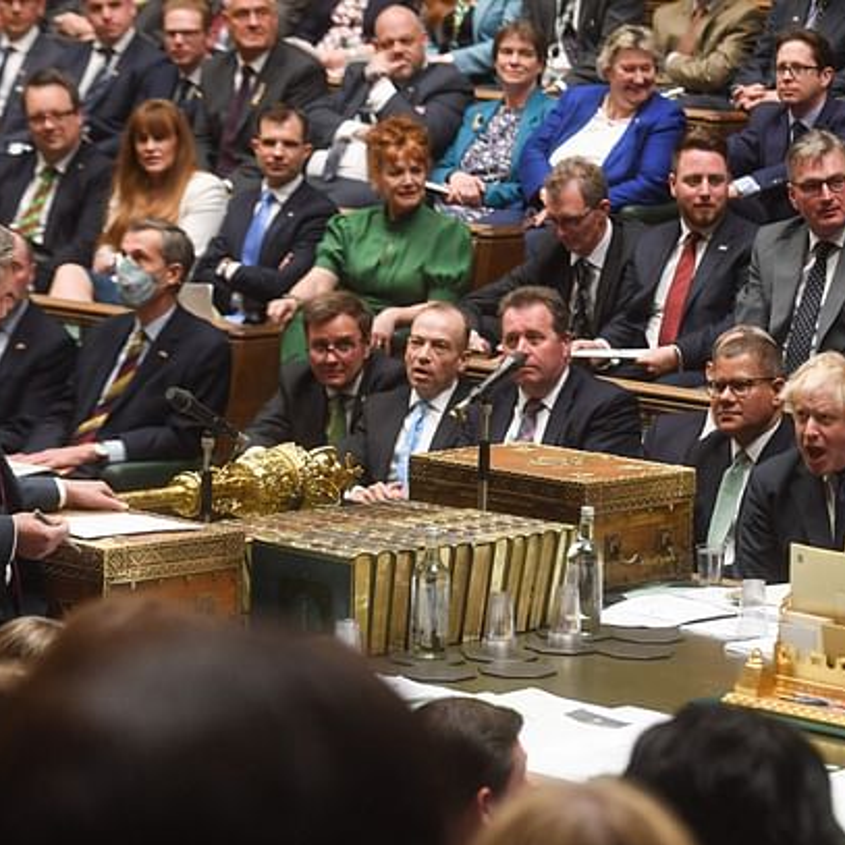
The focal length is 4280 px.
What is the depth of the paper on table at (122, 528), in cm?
884.3
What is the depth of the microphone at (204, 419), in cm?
904.6
